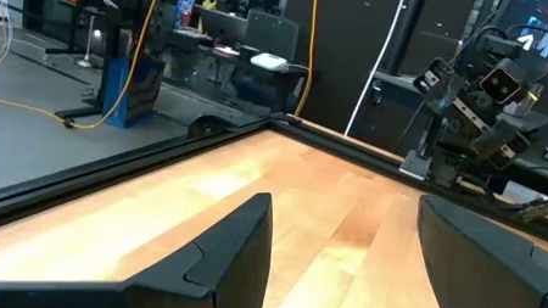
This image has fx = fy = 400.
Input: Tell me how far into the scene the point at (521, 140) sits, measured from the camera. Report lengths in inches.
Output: 20.9
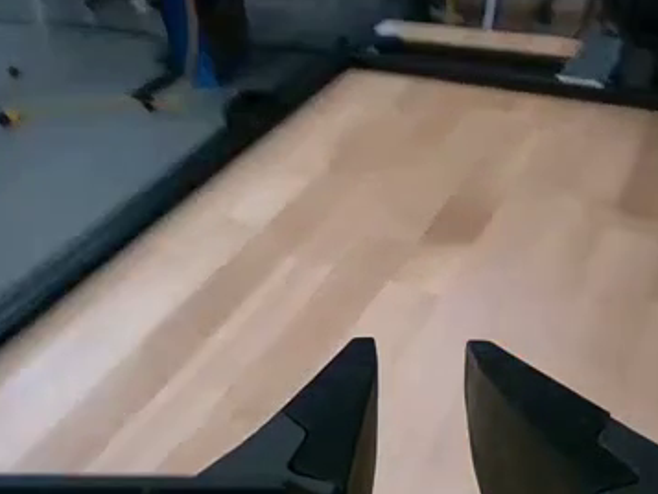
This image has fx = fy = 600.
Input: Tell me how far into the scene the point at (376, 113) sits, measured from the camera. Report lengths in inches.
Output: 28.6
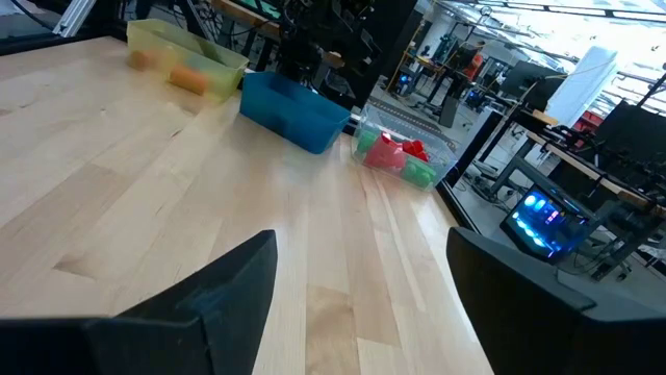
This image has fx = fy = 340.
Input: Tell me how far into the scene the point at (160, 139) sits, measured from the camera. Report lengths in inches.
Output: 16.6
